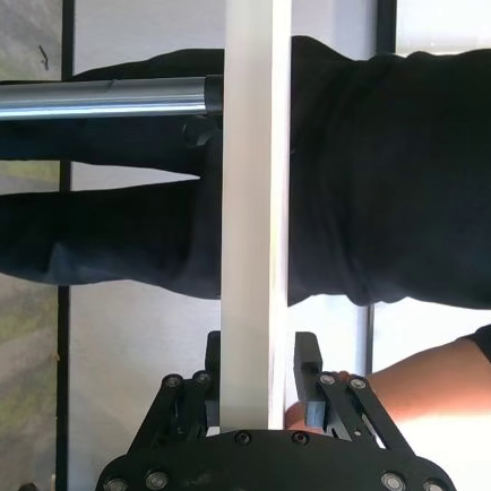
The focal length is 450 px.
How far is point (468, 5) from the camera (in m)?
1.236
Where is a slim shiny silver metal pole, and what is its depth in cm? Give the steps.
Location: (162, 95)
Edge pixels: (38, 84), (39, 118)
Span in pixels = √((39 − 38)² + (118 − 84)²) = 34 px
Actual span ≈ 2.6 cm
Depth = focal length × actual span / span in pixels = 450 × 2.6 / 34 = 34.4 cm
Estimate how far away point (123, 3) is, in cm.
141.7
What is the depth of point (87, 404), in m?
1.457
